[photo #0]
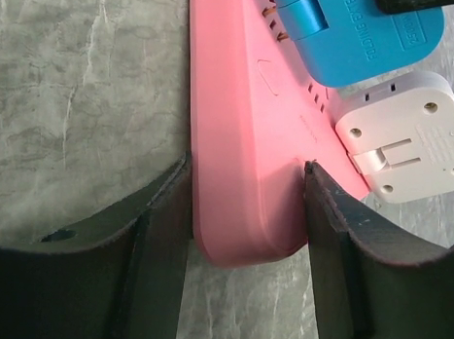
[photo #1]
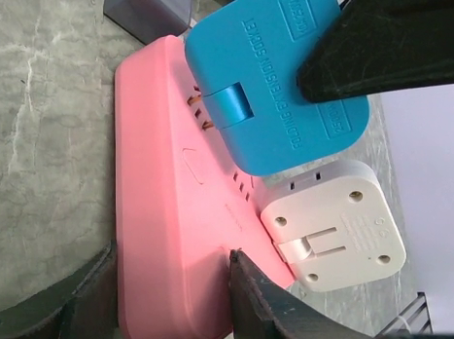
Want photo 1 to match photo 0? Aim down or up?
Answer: down
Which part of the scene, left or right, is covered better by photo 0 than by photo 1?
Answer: left
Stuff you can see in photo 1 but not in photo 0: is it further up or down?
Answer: up
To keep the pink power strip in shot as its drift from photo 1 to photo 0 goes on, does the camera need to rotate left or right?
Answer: right
